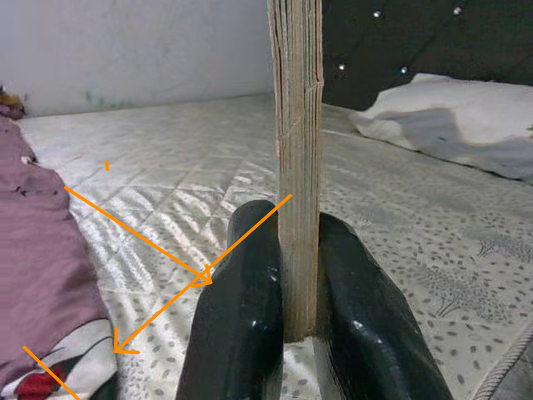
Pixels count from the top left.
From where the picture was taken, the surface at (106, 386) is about 28 cm away.
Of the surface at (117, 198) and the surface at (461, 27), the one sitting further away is the surface at (461, 27).
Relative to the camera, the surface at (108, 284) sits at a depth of 41 cm.
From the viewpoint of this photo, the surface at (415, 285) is 42 cm away.
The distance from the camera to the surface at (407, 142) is 95 cm.
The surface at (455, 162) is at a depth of 86 cm.
